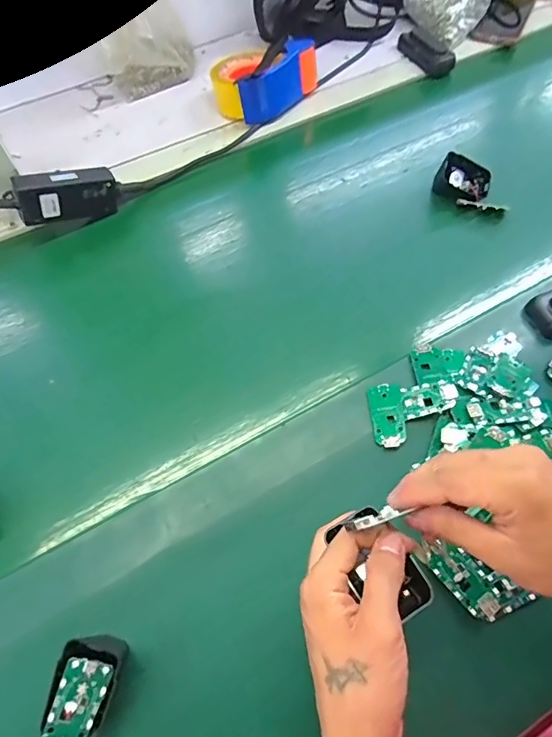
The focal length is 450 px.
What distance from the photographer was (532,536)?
244 mm

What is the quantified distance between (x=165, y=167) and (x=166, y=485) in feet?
1.44

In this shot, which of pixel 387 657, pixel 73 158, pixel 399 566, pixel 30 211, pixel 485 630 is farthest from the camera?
pixel 73 158

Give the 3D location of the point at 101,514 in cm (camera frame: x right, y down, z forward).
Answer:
(-16.0, 13.4, 41.2)

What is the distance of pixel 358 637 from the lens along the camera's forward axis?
247 millimetres

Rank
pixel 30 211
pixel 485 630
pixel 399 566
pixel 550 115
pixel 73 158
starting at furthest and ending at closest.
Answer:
pixel 550 115, pixel 73 158, pixel 30 211, pixel 485 630, pixel 399 566

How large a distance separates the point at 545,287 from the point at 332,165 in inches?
12.77

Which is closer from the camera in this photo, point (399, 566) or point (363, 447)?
point (399, 566)

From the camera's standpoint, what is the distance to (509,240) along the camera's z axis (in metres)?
1.31

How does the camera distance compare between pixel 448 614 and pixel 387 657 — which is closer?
pixel 387 657

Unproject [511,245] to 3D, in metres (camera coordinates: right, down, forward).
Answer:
(0.690, -0.361, 1.312)

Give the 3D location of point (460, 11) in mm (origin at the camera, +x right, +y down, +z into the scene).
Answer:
(304, -587, 738)

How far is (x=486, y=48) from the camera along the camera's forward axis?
0.76 metres

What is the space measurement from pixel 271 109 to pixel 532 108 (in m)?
0.85

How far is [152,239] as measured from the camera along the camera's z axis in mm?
658

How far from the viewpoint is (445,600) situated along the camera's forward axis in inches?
14.56

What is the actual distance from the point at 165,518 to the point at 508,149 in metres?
1.34

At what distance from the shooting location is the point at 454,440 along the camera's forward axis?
412mm

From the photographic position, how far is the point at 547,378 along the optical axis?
0.46m

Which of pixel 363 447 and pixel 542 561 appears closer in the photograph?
pixel 542 561

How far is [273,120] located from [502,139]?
873mm

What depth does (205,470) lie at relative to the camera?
0.41 meters

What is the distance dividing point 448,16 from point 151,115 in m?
0.52
